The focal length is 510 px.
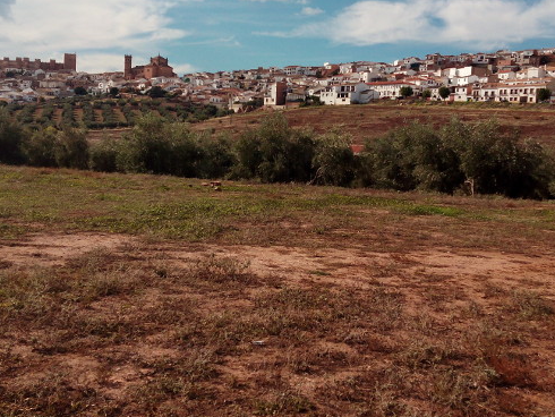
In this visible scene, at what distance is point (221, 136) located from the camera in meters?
33.9

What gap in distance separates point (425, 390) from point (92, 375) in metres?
3.30

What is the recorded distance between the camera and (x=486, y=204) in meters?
20.7

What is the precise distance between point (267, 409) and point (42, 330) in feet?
10.5

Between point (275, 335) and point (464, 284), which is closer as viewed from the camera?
point (275, 335)

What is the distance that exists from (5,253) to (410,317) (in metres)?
7.84

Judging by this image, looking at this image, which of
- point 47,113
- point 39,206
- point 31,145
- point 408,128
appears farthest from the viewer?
point 47,113

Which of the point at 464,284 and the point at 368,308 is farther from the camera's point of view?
the point at 464,284

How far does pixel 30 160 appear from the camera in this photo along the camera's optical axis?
38.8 m

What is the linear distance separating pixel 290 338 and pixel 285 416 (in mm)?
1719

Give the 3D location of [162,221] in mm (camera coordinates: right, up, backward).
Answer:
(-3213, -348, -14457)

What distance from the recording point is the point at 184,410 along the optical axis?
15.2ft

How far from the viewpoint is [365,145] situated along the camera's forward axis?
95.9ft

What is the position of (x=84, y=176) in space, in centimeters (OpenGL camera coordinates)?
(-1103, 188, -2948)

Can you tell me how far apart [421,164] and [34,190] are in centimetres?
1829

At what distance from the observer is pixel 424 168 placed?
85.8 ft

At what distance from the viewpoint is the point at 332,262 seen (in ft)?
33.8

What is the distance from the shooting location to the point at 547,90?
72.4 metres

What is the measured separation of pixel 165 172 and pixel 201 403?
29943mm

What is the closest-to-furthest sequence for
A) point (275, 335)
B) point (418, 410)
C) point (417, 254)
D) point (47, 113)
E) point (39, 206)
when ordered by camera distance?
point (418, 410) < point (275, 335) < point (417, 254) < point (39, 206) < point (47, 113)

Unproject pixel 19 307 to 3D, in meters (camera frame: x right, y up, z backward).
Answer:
(-3.42, -1.31, -6.95)

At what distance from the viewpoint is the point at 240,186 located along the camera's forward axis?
2646 cm

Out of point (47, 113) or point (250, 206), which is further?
point (47, 113)
